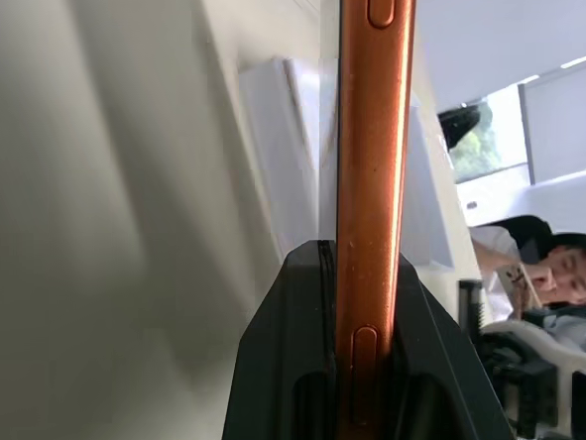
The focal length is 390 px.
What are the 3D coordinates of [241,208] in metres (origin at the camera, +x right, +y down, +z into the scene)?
(-0.019, -0.004, 0.147)

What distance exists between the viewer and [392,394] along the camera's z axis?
6.1 cm

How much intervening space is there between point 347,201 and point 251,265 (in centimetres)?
8.7

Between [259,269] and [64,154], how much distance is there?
0.247 feet

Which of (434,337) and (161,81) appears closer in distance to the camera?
(434,337)

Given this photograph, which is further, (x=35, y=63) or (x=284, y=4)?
(x=284, y=4)

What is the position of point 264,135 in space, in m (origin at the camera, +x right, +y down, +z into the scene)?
(-0.012, -0.037, 0.170)

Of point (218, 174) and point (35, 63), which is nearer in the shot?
point (35, 63)

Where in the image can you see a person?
(539,268)

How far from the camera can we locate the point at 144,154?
0.112 meters

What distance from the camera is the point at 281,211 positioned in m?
0.167

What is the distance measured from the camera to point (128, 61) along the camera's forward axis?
0.382ft

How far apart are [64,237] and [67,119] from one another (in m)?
0.030

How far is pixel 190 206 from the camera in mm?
123

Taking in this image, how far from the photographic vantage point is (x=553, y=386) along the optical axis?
0.671ft

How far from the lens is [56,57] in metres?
0.096

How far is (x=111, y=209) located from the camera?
0.324 ft

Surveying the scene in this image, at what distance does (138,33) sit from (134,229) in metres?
0.066
